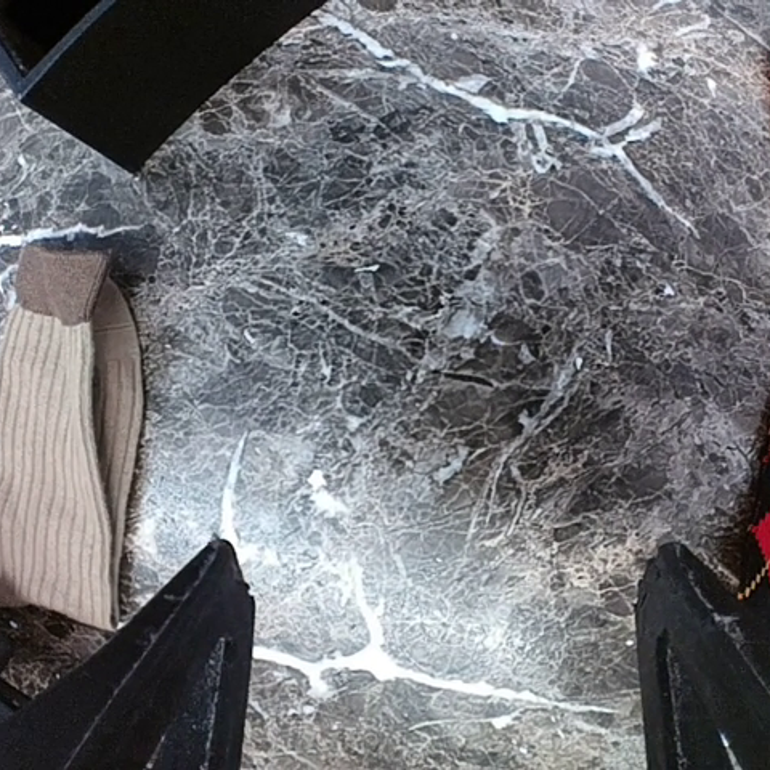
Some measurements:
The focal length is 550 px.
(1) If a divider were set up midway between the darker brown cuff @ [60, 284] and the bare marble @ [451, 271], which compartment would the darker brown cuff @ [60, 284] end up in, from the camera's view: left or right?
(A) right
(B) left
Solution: B
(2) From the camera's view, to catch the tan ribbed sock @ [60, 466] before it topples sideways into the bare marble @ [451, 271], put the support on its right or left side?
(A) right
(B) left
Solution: A
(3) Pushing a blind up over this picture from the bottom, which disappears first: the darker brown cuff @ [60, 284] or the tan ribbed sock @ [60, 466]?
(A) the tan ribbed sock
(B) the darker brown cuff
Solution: A
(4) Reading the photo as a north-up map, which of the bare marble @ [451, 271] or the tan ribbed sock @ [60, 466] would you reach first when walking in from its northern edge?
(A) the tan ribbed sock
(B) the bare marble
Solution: B
